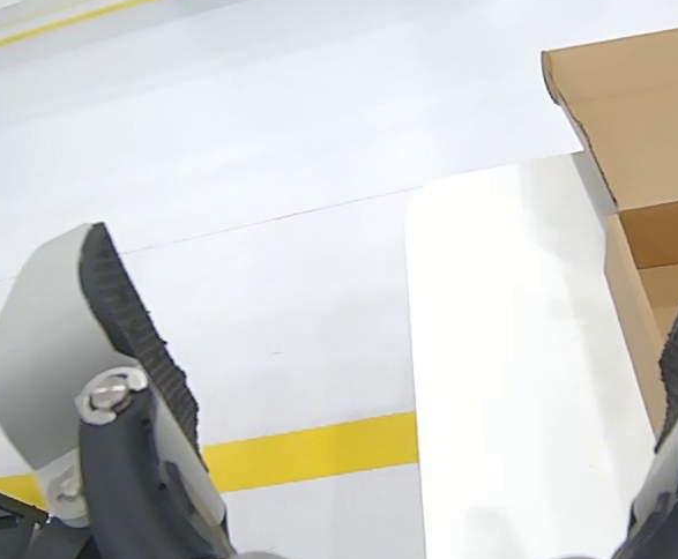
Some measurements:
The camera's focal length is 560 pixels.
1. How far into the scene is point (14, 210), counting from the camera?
1.839 m.
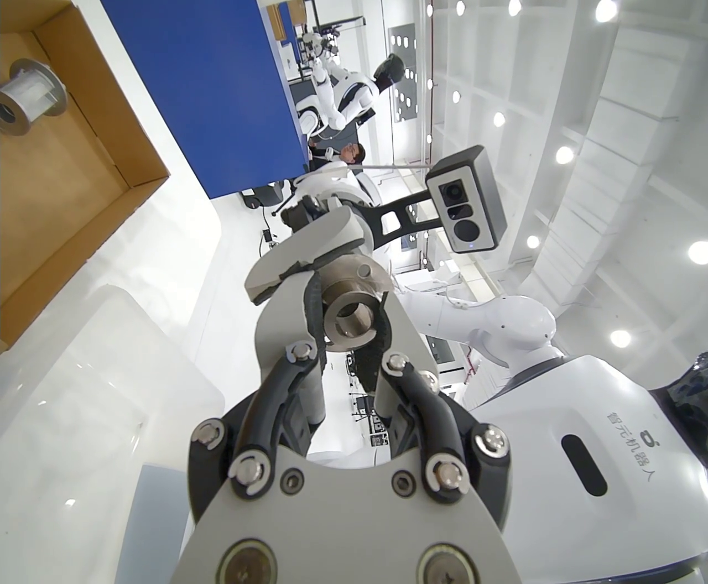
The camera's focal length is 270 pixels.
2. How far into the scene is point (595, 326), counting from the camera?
3.619 m.
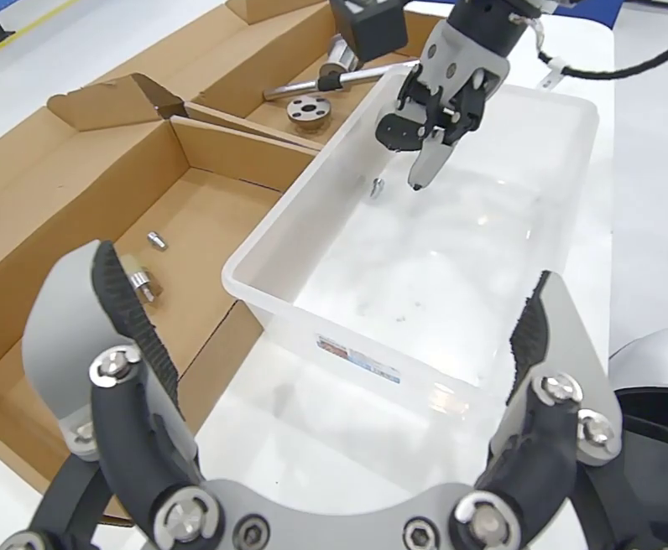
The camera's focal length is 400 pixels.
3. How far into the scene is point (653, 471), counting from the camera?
0.604 m.
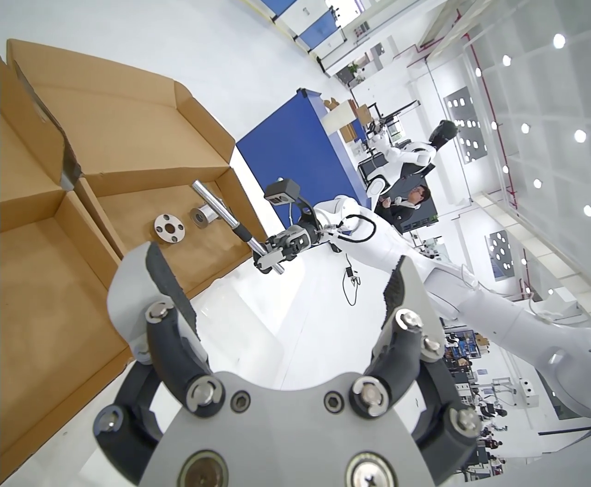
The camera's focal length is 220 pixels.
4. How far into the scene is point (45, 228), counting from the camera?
0.266 m.
